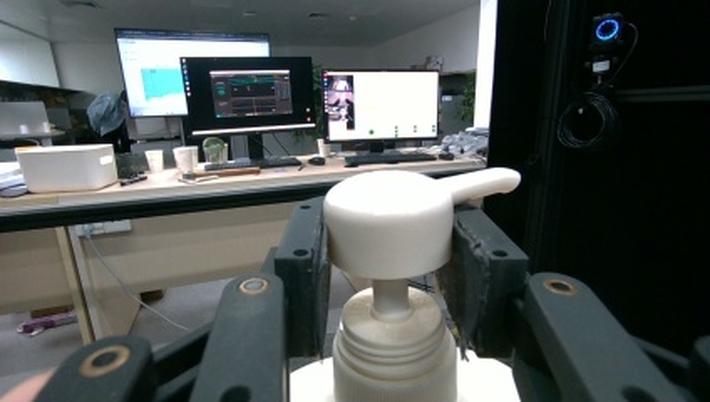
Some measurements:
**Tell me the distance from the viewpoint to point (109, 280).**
Looks like 134 centimeters.

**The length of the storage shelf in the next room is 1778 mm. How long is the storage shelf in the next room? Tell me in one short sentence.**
The storage shelf in the next room is 1778 mm long.

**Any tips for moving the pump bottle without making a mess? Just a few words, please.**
Keep it upright; don't press down.

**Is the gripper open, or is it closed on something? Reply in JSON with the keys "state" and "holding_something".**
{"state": "closed", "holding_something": true}

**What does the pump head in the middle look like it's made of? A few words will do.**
Smooth white plastic

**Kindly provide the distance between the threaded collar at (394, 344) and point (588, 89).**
They're about 131 centimeters apart.

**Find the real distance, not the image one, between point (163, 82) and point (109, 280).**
I get 282 centimeters.

